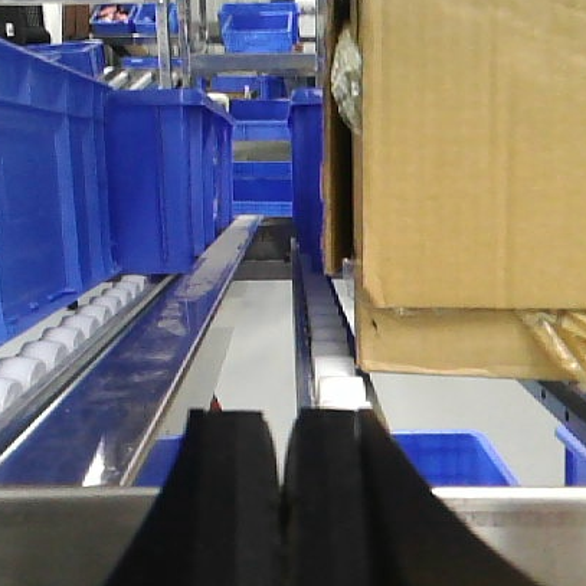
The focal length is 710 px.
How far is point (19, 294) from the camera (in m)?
0.42
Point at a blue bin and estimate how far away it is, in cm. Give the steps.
Location: (163, 176)
Endpoints: (167, 91), (167, 272)
Apparent size = 272 - 91 = 181 px
True size: about 16.6 cm
Distance = focal length * true size / apparent size = 710 * 16.6 / 181 = 65.1 cm
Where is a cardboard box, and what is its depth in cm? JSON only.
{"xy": [544, 157], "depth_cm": 32.3}
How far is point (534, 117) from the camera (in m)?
0.32
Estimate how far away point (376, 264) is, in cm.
33.6
